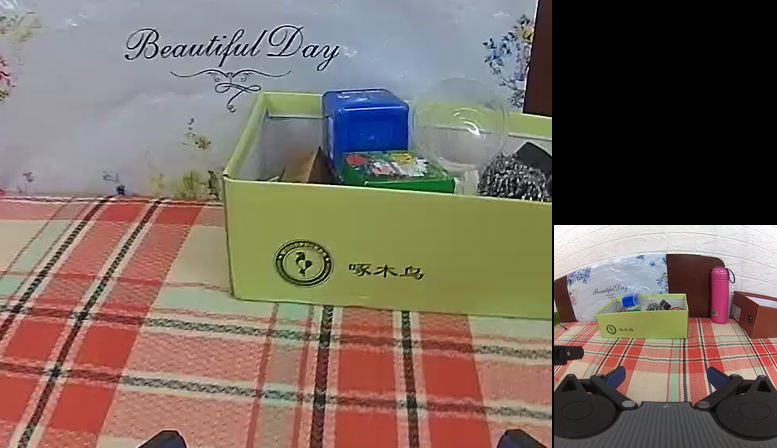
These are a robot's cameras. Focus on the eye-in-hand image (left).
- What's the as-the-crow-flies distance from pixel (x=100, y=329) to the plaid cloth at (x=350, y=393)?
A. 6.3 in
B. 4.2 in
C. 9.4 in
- A
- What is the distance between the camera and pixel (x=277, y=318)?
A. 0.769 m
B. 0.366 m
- B
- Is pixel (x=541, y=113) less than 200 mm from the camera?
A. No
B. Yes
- A
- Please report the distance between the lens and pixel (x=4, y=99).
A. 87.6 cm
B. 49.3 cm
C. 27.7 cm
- B
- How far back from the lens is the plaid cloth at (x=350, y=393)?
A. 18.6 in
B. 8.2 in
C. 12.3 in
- C
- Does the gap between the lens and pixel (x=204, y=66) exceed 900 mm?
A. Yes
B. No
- B
